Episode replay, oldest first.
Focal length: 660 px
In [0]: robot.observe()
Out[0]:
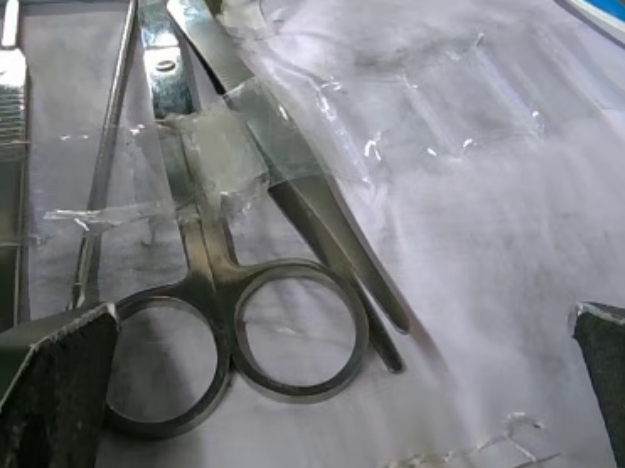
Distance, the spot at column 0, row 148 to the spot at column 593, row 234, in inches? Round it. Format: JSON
{"result_in": 4}
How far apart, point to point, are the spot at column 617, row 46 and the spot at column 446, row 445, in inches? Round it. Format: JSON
{"result_in": 4}
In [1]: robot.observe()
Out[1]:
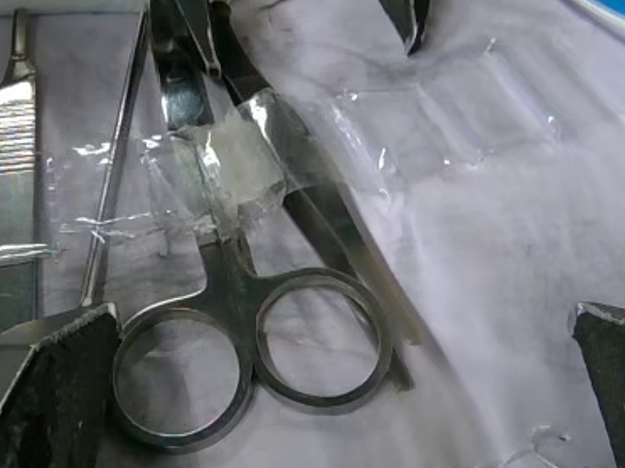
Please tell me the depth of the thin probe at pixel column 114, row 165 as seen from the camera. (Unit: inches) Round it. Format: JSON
{"result_in": 5}
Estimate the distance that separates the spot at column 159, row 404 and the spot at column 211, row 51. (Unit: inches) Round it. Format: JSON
{"result_in": 3}
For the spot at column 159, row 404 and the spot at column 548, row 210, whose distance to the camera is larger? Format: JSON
{"result": "spot at column 548, row 210"}
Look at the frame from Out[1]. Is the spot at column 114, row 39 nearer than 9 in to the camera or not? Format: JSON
{"result": true}
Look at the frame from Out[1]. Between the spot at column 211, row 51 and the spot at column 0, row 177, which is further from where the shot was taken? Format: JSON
{"result": "spot at column 211, row 51"}
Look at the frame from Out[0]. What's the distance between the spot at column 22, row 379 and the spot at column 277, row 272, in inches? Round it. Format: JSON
{"result_in": 2}
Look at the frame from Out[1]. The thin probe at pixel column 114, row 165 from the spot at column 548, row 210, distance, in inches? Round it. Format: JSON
{"result_in": 3}
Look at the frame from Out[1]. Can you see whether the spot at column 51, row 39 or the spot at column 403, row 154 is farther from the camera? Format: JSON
{"result": "spot at column 51, row 39"}
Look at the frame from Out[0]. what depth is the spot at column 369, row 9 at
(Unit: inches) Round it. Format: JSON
{"result_in": 6}
